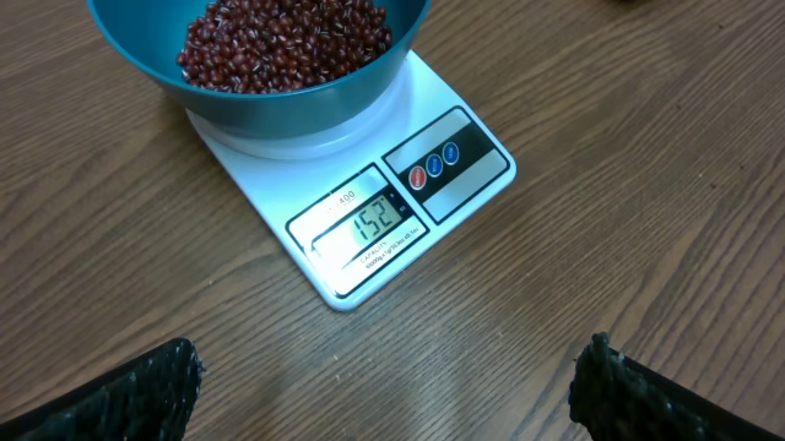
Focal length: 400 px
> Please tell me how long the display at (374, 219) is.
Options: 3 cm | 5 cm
5 cm
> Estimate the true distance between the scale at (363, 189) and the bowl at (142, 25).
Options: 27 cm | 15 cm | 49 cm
15 cm
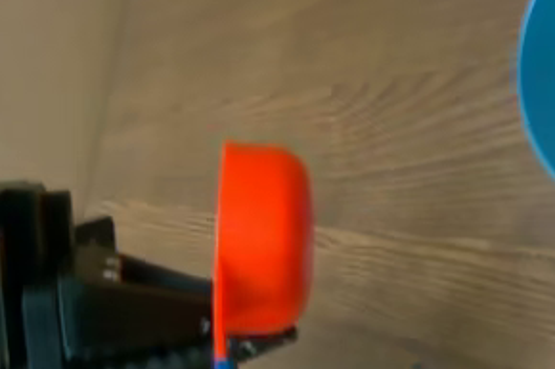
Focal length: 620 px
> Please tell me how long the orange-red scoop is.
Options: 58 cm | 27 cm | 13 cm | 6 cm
6 cm
